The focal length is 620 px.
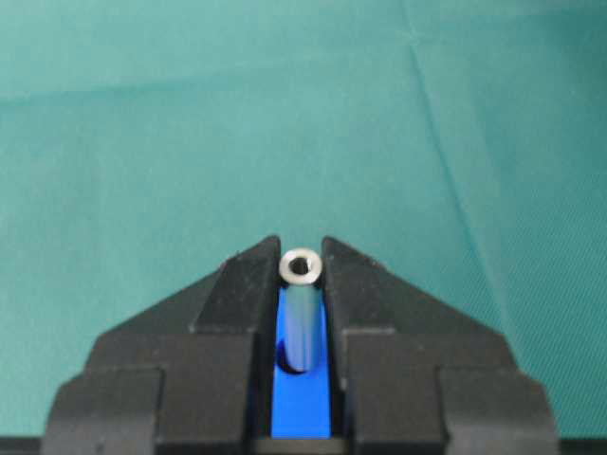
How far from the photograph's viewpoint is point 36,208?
27.8cm

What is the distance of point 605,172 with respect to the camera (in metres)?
0.276

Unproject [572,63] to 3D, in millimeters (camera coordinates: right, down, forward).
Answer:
(135, -86, 305)

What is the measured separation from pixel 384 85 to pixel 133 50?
130mm

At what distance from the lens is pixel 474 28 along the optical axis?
0.316 metres

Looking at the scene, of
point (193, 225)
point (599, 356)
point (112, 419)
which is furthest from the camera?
point (193, 225)

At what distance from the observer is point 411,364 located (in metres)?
0.086

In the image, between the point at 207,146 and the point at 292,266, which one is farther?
the point at 207,146

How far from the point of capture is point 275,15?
1.063 feet

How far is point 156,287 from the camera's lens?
10.20 inches

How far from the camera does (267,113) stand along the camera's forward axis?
297 millimetres

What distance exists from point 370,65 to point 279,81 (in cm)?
4.6

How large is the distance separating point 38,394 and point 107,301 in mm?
44

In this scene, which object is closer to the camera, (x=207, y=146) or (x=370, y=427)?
(x=370, y=427)

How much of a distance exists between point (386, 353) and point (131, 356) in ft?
0.120

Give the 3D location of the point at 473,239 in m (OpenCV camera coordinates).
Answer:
(0.075, 0.001, 0.264)

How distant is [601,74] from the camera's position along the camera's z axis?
0.301m

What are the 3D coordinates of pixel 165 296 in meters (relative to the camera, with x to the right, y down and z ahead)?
(-0.056, 0.025, 0.257)

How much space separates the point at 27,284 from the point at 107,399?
0.669ft

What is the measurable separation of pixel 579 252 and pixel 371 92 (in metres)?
0.120

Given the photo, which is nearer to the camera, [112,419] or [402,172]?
[112,419]

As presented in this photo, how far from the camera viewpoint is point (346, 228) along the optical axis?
26.8cm

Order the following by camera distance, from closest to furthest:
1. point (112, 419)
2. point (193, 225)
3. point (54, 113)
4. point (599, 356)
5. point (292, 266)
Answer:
1. point (112, 419)
2. point (292, 266)
3. point (599, 356)
4. point (193, 225)
5. point (54, 113)
